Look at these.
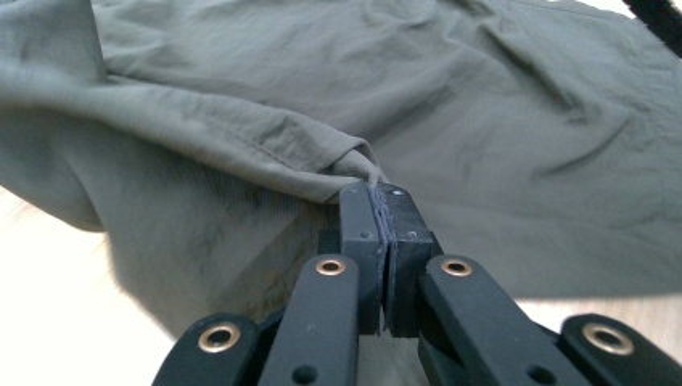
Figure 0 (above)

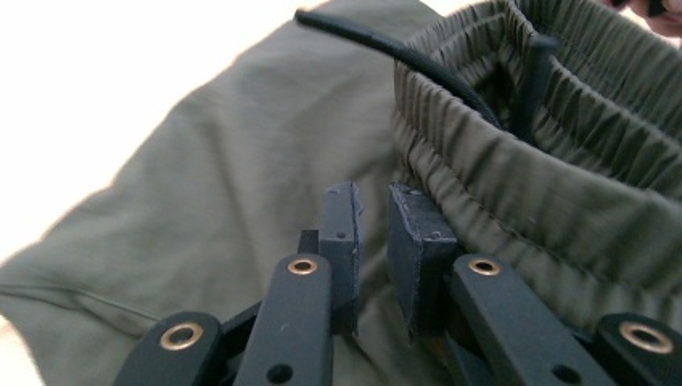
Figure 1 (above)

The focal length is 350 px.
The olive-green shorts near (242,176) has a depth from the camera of 18 cm.
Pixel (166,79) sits 21 cm from the camera.
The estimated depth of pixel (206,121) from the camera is 20 cm.
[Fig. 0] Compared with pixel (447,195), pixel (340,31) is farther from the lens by 8 cm.
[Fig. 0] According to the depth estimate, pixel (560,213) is 21 cm from the camera.
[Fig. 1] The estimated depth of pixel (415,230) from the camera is 8 cm.
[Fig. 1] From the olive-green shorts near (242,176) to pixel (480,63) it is 13 cm.
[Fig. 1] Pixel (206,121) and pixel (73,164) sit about 7 cm from each other.
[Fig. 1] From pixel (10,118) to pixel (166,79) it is 8 cm.
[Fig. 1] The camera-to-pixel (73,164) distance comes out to 17 cm.
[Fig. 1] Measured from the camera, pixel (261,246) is 17 cm away.
